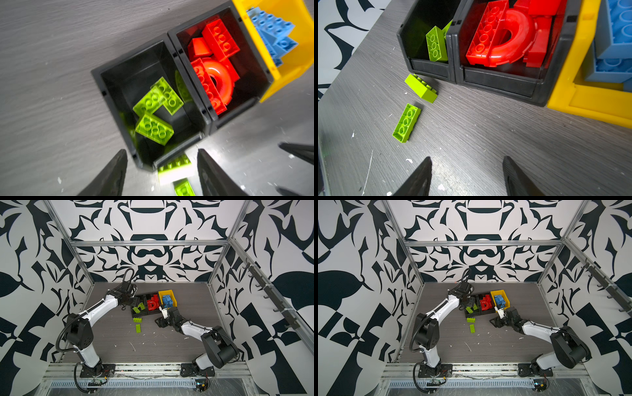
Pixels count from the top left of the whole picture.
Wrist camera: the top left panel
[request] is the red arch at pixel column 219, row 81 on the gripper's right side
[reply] Yes
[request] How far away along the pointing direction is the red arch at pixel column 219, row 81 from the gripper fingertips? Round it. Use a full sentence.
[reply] For the fingertips to be even with the red arch at pixel column 219, row 81, the arm must advance 13 centimetres.
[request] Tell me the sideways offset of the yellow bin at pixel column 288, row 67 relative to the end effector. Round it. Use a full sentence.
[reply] The lateral move that lines the hand up with the yellow bin at pixel column 288, row 67 is 27 centimetres right.
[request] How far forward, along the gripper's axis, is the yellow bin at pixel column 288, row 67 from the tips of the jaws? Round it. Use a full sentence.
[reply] Measured along the approach axis, the fingertips are short of the yellow bin at pixel column 288, row 67 by 16 centimetres.
